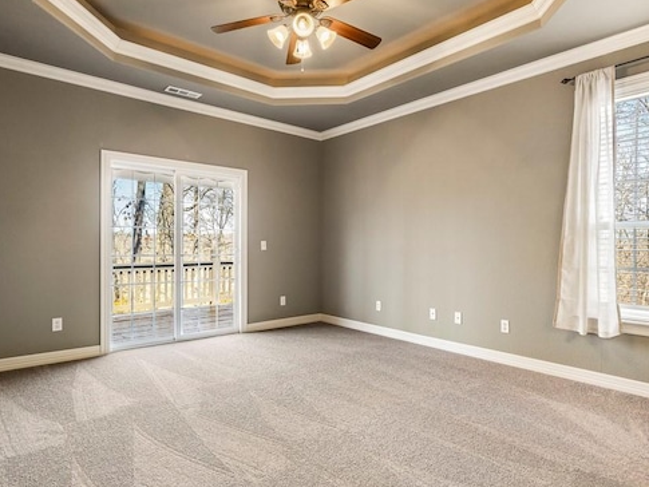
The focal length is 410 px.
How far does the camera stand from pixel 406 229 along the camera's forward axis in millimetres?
5024

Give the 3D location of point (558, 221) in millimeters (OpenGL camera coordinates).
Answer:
(2105, 199, -3639)

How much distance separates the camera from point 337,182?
19.7ft

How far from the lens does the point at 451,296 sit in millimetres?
4502

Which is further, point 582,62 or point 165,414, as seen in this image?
point 582,62

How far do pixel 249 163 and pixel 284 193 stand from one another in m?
0.66

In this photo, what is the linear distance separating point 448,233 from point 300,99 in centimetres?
237

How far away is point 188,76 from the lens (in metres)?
4.28

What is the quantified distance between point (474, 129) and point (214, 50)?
2794 mm

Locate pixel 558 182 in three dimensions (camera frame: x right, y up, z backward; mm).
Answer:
(2104, 547, -3632)

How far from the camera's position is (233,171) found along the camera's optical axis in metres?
5.40

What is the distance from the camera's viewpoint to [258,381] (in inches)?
141

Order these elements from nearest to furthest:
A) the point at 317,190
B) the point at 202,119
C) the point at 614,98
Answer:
the point at 614,98, the point at 202,119, the point at 317,190

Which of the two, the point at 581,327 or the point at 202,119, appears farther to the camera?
the point at 202,119

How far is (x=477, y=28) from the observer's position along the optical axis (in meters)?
3.51

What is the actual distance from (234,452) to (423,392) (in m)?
1.59

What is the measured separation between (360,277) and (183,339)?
2.36m

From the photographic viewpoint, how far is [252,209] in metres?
5.59

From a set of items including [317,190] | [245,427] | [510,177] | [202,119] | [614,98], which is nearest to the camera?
[245,427]

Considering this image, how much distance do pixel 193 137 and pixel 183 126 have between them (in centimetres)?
16

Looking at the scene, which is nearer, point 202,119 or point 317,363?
point 317,363

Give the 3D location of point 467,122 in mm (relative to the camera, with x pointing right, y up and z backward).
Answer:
(1537, 1298, -4360)

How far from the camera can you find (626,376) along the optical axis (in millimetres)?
3231
